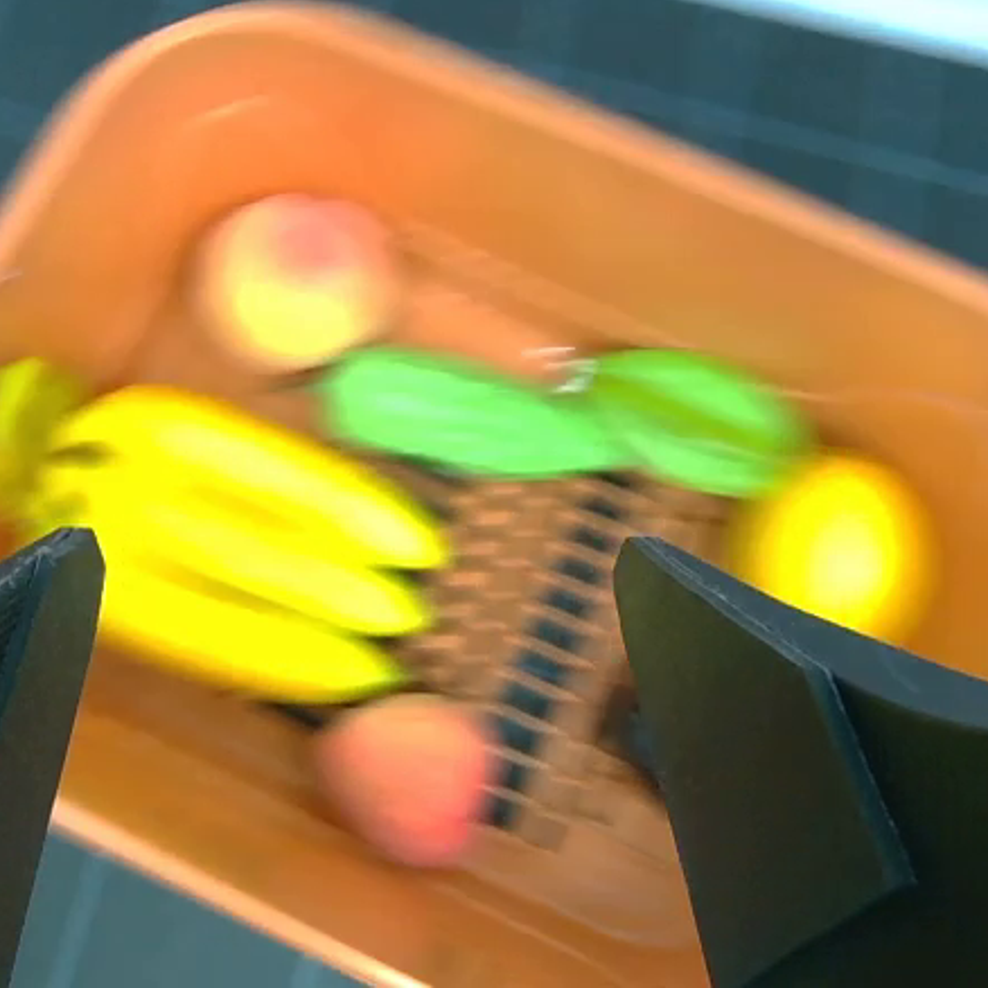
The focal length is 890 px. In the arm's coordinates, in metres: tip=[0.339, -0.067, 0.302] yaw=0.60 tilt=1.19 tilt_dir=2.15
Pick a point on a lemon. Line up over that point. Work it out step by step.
Lemon: at (840, 549)
Spot straight below the gripper: (337, 663)
Offset right in the picture ≈ 0.200 m
Offset up in the picture ≈ 0.040 m
Picture right, in the arm's axes = (cos(yaw), sin(yaw)) = (cos(0.60), sin(0.60)) = (0.825, 0.565)
Picture up, in the arm's axes = (-sin(yaw), cos(yaw)) = (-0.565, 0.825)
Move = offset right × picture right + offset up × picture up = 0.200 × (0.825, 0.565) + 0.040 × (-0.565, 0.825) = (0.142, 0.146) m
Goal = tip + move = (0.339, -0.067) + (0.142, 0.146) = (0.481, 0.079) m
Distance to move = √(0.142² + 0.146²) = 0.204 m
Lined up to begin with (within 0.02 m)? 0.204 ≥ 0.02, so no
